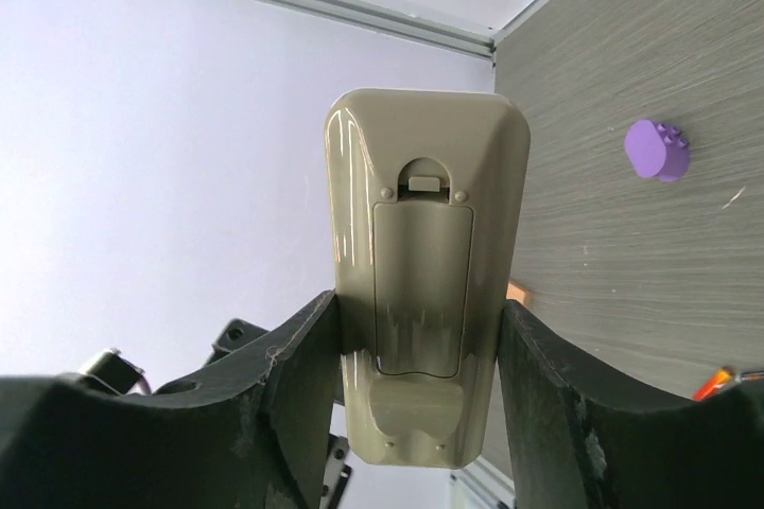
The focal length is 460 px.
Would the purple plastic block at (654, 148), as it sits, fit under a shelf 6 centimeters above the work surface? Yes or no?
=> Yes.
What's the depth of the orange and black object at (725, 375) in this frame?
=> 38.4 centimeters.
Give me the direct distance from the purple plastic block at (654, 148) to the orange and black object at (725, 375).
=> 21.3 centimeters.
